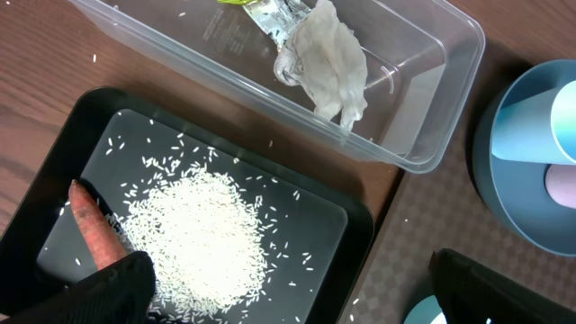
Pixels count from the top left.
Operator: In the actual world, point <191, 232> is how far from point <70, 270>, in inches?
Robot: 4.2 in
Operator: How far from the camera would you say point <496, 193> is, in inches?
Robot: 10.9 in
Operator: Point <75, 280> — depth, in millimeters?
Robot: 255 mm
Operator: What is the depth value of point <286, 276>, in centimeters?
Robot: 28.8 cm
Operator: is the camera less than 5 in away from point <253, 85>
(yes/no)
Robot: no
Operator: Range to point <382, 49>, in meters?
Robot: 0.299 m
